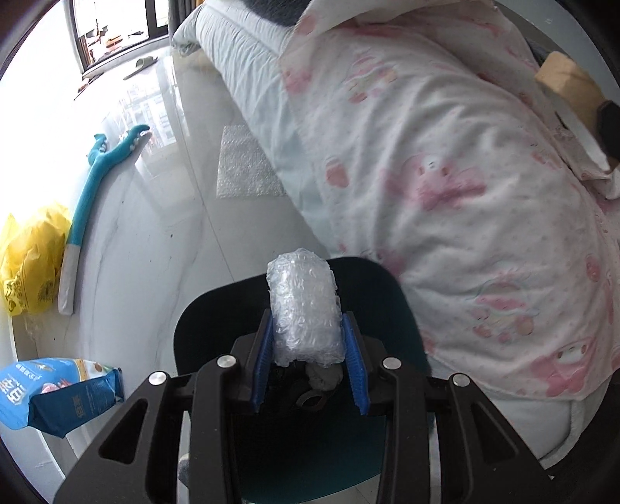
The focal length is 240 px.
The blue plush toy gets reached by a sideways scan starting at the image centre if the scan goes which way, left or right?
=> Left.
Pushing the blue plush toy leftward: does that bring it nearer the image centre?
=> No.
